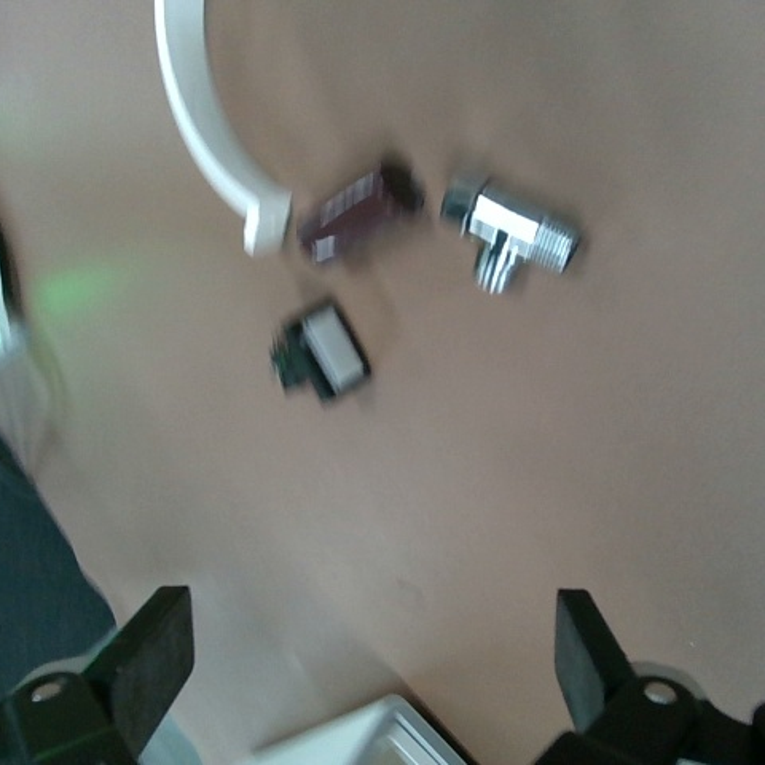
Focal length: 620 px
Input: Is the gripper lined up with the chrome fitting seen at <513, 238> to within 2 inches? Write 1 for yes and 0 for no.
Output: 0
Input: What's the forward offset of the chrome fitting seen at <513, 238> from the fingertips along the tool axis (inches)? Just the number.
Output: 4.0
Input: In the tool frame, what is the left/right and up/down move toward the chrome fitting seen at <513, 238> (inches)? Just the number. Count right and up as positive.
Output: [2.0, 4.6]
